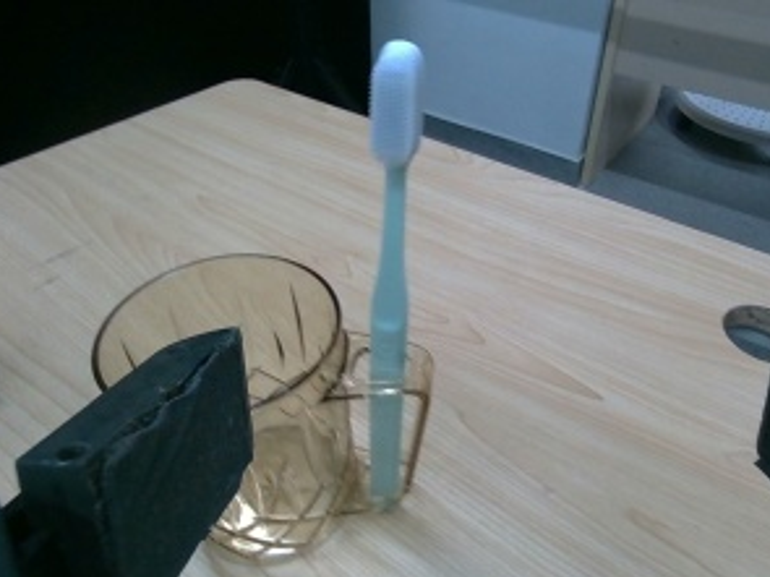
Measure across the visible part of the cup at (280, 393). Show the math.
True size ≈ 12.5 cm
Edge pixels: (186, 266), (366, 509)
Apparent size = √((366 − 186)² + (509 − 266)²) = 302 px
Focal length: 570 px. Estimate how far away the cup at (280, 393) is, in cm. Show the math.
Depth = focal length × true size / apparent size = 570 × 12.5 / 302 = 23.6 cm
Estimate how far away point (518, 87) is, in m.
1.562
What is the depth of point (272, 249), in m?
0.382
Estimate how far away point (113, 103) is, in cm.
124.9
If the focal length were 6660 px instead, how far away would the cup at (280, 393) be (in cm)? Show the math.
Depth = focal length × true size / apparent size = 6660 × 12.5 / 302 = 275.7 cm
